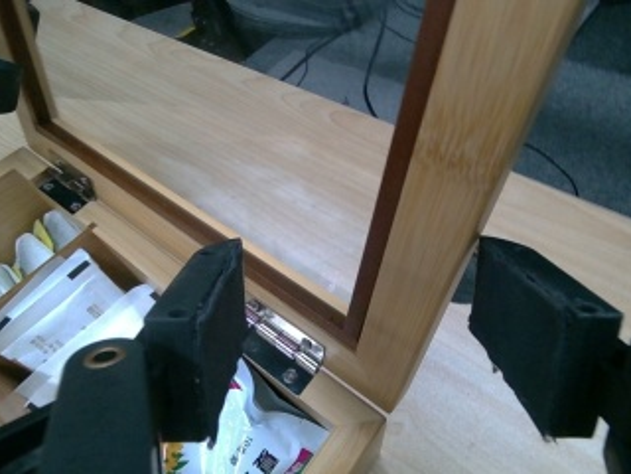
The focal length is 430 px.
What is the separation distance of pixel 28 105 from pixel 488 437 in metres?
0.268

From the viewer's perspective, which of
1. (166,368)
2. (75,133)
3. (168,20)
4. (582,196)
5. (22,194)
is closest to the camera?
(166,368)

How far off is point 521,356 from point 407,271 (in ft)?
0.121

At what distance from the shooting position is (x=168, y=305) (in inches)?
2.86

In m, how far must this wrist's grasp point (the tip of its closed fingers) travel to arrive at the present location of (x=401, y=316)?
0.021

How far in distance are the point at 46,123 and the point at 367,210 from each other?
184mm

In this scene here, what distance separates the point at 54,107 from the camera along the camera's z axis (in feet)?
0.696

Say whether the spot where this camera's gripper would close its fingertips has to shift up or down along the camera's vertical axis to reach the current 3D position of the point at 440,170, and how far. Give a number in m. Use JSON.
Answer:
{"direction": "up", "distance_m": 0.021}

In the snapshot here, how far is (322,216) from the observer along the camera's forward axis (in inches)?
10.98

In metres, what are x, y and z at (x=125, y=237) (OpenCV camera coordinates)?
(-0.083, 0.000, 0.187)

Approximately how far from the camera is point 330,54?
1508 millimetres

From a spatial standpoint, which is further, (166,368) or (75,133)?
(75,133)

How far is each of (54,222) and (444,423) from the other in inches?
8.79

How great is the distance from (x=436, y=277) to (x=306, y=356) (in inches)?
2.50

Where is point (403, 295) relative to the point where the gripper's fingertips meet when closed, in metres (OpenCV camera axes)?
(0.013, 0.009, 0.002)

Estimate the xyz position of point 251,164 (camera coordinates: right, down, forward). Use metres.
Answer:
(-0.046, -0.052, 0.311)

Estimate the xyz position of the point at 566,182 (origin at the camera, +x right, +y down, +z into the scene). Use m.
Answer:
(0.661, -0.142, 1.109)

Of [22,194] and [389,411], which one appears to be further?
[22,194]

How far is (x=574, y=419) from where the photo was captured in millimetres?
72

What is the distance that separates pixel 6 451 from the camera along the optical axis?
0.199 ft

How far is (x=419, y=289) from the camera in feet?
0.361

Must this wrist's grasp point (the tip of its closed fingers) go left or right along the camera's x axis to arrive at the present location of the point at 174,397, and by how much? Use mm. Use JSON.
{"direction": "left", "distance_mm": 34}

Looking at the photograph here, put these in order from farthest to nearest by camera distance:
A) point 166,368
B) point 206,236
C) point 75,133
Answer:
point 75,133 → point 206,236 → point 166,368

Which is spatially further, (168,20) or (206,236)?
(168,20)

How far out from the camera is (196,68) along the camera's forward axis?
38.6 centimetres

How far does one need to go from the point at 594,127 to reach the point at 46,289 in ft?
4.650

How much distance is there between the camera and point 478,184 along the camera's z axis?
0.296 feet
